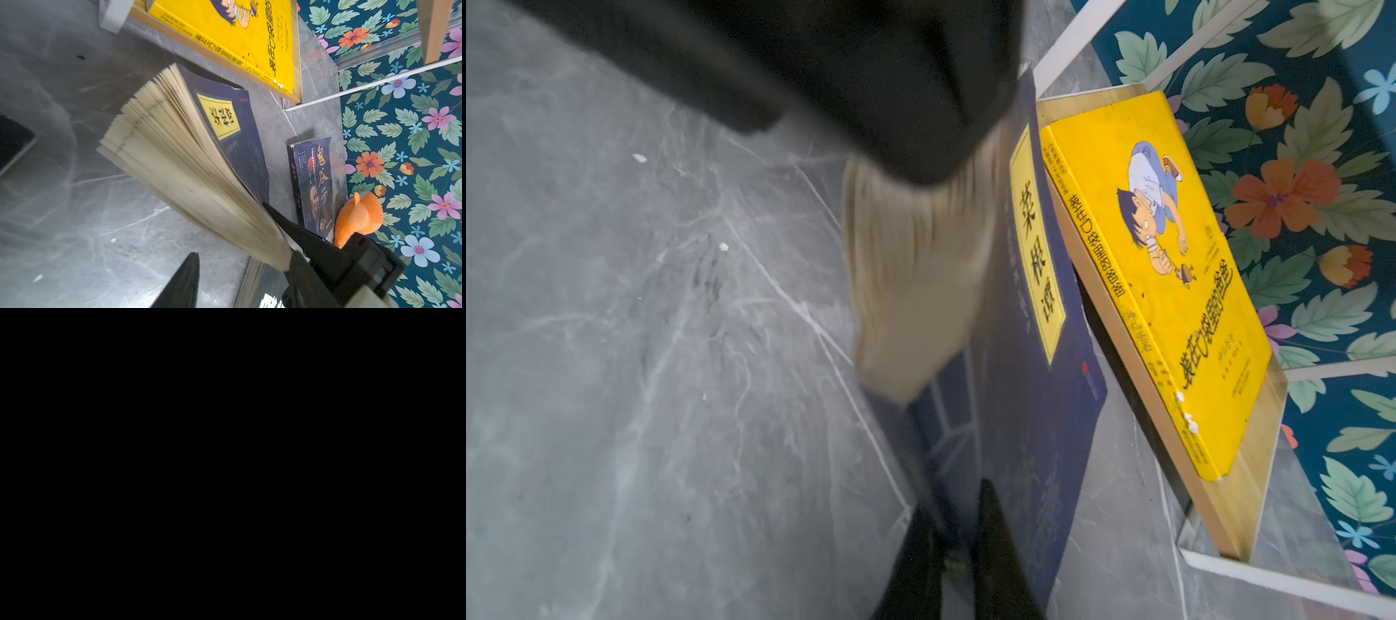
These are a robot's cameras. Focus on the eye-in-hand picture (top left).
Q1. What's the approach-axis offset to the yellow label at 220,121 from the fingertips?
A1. Roughly 11.9 cm ahead of the tips.

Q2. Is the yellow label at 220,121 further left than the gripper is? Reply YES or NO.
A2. YES.

